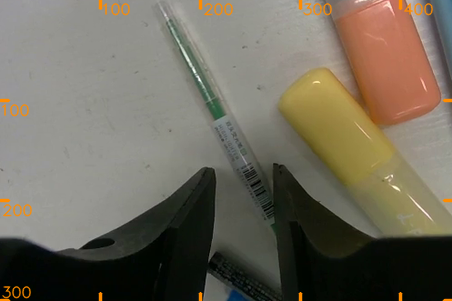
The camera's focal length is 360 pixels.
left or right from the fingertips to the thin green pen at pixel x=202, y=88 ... left
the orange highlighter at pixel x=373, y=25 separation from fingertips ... 8cm
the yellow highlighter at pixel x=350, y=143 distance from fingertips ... 5cm
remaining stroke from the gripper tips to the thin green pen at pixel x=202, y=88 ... 3cm
